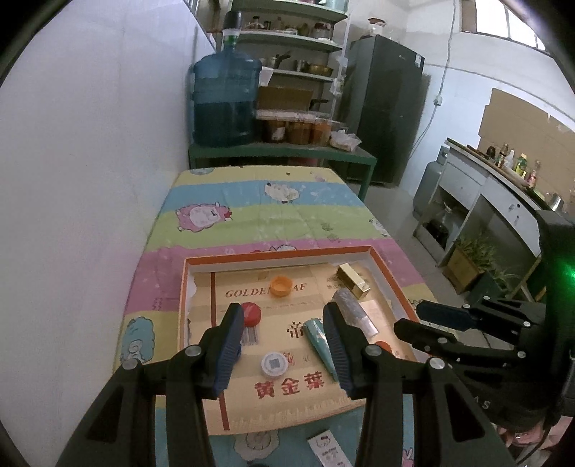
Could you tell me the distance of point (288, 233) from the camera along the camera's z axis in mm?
411

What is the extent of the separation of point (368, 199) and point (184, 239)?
1707mm

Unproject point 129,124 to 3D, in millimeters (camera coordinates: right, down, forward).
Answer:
(-255, -208, 251)

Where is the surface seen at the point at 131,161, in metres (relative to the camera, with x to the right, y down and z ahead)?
(-0.257, -0.150, 0.281)

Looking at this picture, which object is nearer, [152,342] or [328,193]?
[152,342]

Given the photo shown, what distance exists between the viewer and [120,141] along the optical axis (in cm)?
23.3

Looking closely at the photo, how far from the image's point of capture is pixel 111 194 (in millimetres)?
232

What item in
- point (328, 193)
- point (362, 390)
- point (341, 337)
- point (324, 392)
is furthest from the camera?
point (328, 193)

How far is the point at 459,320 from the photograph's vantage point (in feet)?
0.438

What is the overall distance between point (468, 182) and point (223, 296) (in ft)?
4.463

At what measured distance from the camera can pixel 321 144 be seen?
89.3 cm

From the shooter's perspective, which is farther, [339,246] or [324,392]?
[339,246]

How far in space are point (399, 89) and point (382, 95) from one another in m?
0.212

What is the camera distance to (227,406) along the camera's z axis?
0.182 meters

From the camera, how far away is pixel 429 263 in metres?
1.221

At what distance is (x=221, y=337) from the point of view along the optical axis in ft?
0.284

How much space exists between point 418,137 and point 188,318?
242.5 cm

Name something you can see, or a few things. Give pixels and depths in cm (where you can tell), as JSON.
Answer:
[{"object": "green bench", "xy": [280, 151], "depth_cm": 81.0}, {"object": "blue water jug", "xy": [226, 104]}, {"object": "dark cabinet", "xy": [385, 108], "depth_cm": 150.6}, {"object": "white cap", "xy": [275, 364], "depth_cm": 21.4}, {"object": "small white packet", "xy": [329, 451]}]
